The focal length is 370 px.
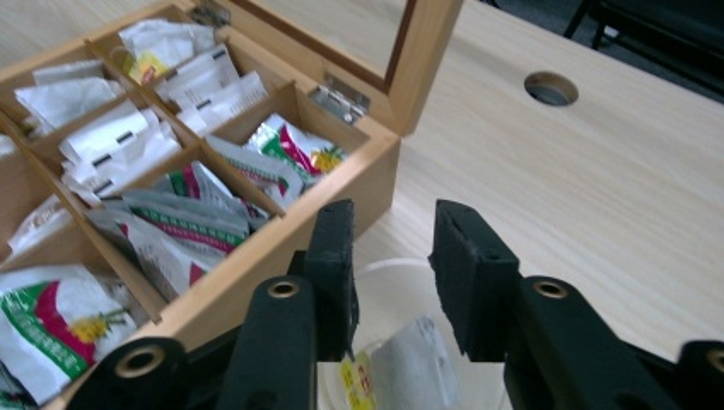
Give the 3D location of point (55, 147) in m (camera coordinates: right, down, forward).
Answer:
(-0.178, -0.033, 0.214)

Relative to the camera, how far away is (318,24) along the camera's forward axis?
1.299 ft

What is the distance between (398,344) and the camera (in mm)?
178

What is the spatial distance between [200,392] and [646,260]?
0.29 metres

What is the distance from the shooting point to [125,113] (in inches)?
9.16

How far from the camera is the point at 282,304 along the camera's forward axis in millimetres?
65

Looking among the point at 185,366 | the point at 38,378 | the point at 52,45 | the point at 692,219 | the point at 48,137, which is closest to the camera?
the point at 185,366

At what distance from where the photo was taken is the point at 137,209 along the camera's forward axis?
0.18m

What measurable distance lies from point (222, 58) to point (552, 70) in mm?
303

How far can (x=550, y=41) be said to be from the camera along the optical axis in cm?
38.8

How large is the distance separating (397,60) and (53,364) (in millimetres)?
201

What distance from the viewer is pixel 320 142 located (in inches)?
9.01

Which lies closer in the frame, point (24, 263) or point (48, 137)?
point (24, 263)

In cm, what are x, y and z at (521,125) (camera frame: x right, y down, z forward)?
(13.9, -6.8, 32.0)

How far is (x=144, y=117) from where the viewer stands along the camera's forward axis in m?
0.24

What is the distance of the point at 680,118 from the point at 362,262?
31.4 cm

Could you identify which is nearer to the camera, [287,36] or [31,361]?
[31,361]
